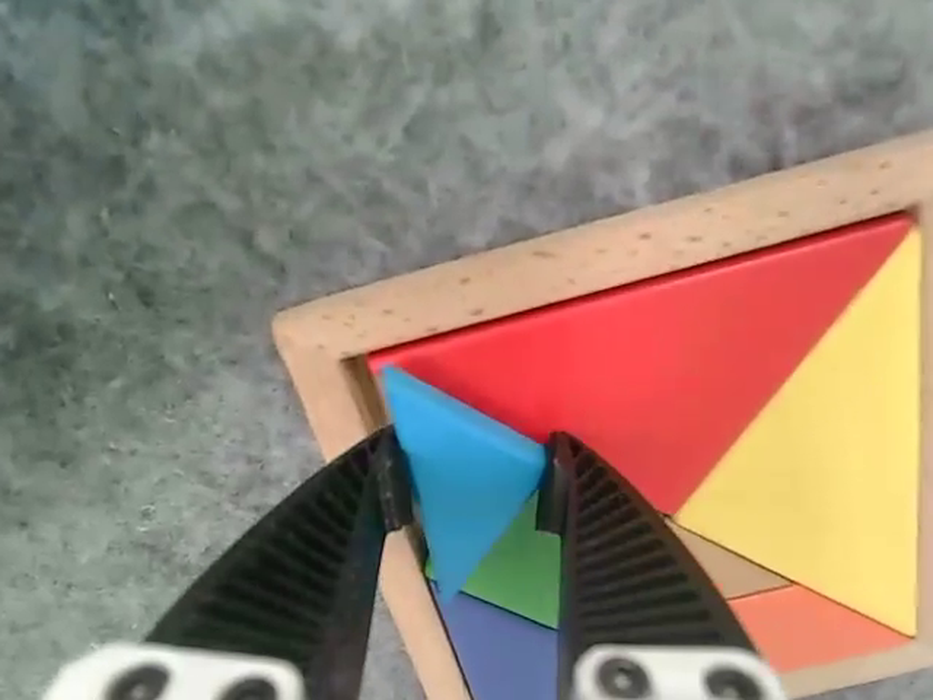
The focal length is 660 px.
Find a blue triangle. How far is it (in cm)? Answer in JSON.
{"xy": [477, 470], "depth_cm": 11.4}
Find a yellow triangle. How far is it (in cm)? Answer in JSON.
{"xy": [811, 496], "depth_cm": 13.0}
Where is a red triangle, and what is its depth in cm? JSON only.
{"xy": [656, 368], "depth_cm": 11.9}
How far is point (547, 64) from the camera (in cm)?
10.7
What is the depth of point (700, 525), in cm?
13.2
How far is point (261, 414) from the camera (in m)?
0.127
